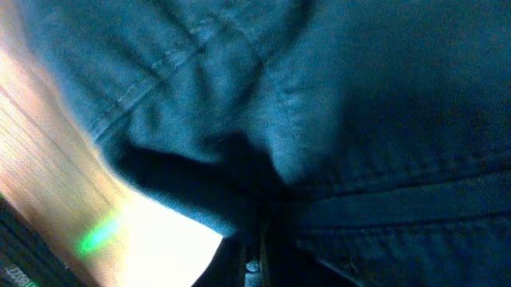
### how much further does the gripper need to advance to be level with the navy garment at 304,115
0.9 in.

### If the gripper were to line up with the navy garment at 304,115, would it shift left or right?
Right.

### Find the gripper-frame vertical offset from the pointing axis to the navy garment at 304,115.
Up 1.5 in.

